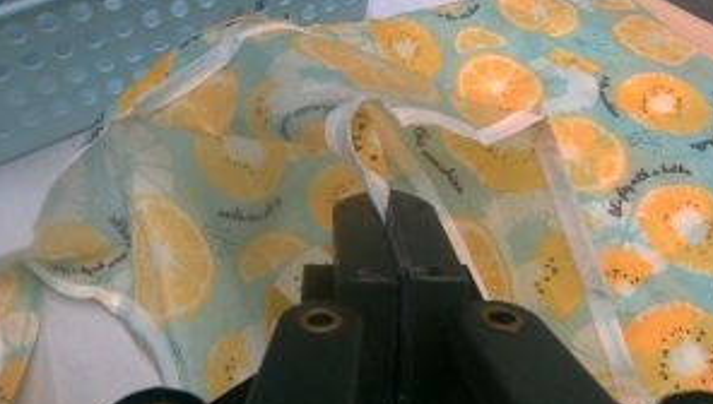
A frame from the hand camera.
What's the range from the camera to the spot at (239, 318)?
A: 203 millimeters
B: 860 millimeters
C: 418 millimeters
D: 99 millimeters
A
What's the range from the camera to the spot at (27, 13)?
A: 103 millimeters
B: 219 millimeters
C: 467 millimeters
B
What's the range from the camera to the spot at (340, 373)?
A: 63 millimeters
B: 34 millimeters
A
